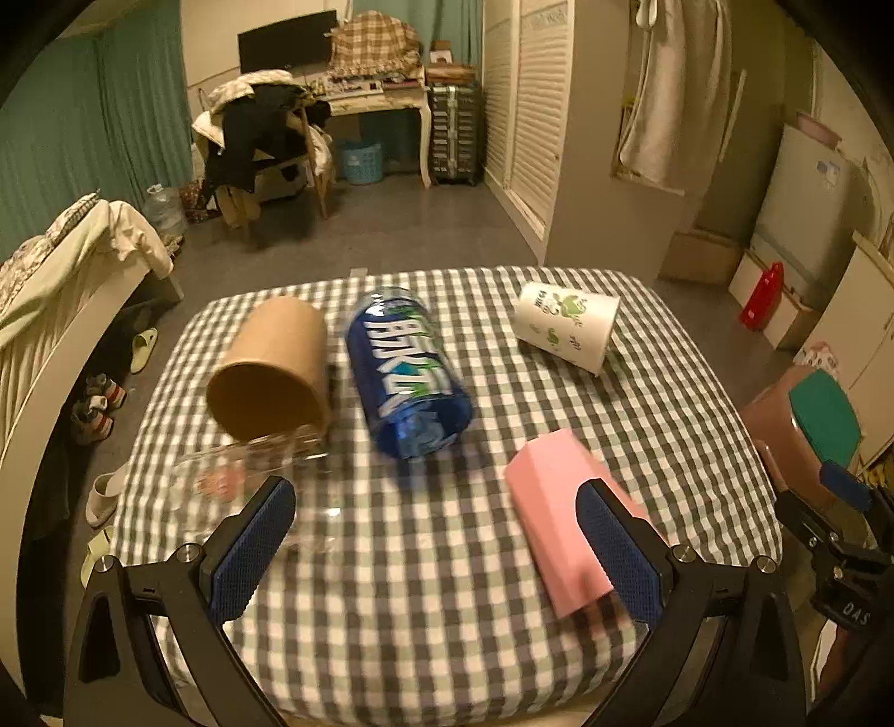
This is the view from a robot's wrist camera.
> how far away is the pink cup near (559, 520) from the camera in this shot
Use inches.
6.2 inches or so.
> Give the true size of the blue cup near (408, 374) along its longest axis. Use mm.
It's about 118 millimetres long.
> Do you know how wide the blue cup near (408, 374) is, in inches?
Somewhere near 2.3 inches.
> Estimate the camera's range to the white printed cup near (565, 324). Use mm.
Depth: 255 millimetres.
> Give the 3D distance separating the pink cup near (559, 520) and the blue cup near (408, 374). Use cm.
Estimated: 11.5 centimetres.
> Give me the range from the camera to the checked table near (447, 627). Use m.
0.160 metres, roughly.
